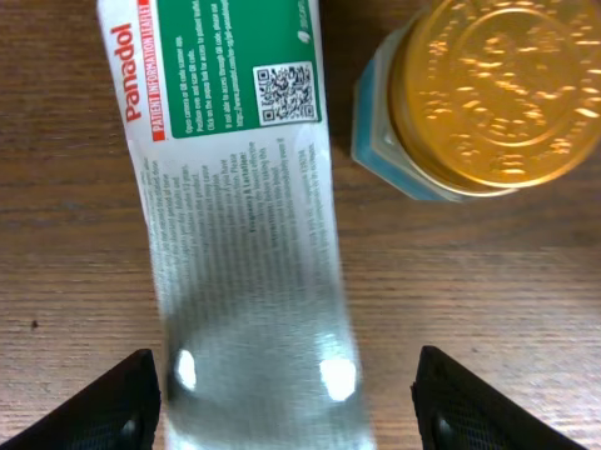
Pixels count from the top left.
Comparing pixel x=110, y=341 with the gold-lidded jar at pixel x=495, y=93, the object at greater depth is pixel x=110, y=341.
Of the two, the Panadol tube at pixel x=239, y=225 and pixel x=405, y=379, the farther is pixel x=405, y=379.
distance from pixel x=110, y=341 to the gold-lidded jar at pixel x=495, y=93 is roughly 12.2cm
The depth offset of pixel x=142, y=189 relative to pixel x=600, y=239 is -3.5cm.
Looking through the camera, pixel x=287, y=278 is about 9.1cm away.
